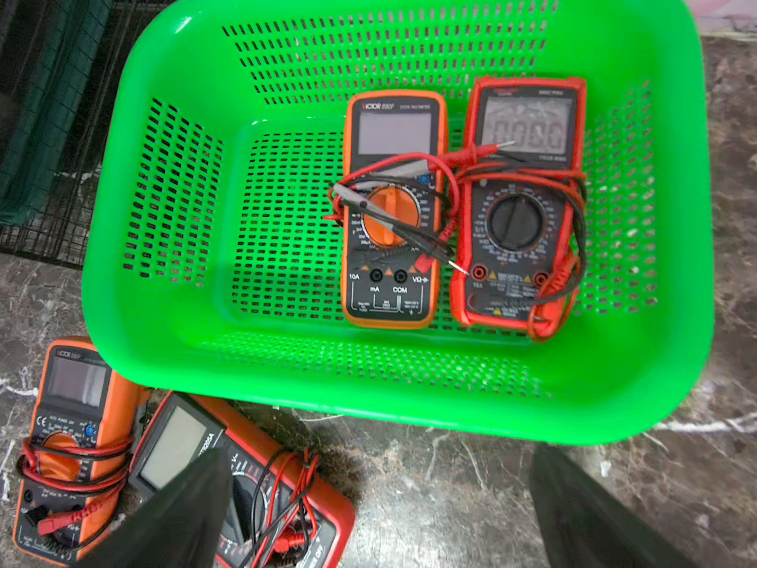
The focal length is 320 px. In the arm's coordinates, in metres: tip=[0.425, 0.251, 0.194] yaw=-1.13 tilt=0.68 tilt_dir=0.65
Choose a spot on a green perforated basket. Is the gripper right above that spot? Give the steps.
Green perforated basket: pixel (394, 409)
Where the gripper would land: (405, 416)
Offset right in the image ≈ -0.006 m
Offset up in the image ≈ 0.004 m
Image right, in the arm's axes = (cos(yaw), sin(yaw)) = (cos(-1.13), sin(-1.13)) = (0.427, -0.904)
Image up, in the arm's axes = (-sin(yaw), cos(yaw)) = (0.904, 0.427)
Move = offset right * image right + offset up * image up = -0.006 * (0.427, -0.904) + 0.004 * (0.904, 0.427) = (0.001, 0.007) m
New position = tip + move = (0.425, 0.251) + (0.001, 0.007) = (0.426, 0.258) m
Distance to move = sqrt(0.001^2 + 0.007^2) = 0.007 m
Lined up (within 0.02 m)? 0.007 < 0.02, so yes
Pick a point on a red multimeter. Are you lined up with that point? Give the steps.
Red multimeter: pixel (518, 207)
Where the gripper would land: (405, 416)
Offset right in the image ≈ 0.074 m
Offset up in the image ≈ 0.122 m
Image right, in the arm's axes = (cos(yaw), sin(yaw)) = (cos(-1.13), sin(-1.13)) = (0.427, -0.904)
Image up, in the arm's axes = (-sin(yaw), cos(yaw)) = (0.904, 0.427)
Move = offset right * image right + offset up * image up = 0.074 * (0.427, -0.904) + 0.122 * (0.904, 0.427) = (0.142, -0.015) m
New position = tip + move = (0.425, 0.251) + (0.142, -0.015) = (0.567, 0.236) m
Distance to move = sqrt(0.142^2 + (-0.015)^2) = 0.143 m
Lined up (within 0.02 m)? 0.143 >= 0.02, so no
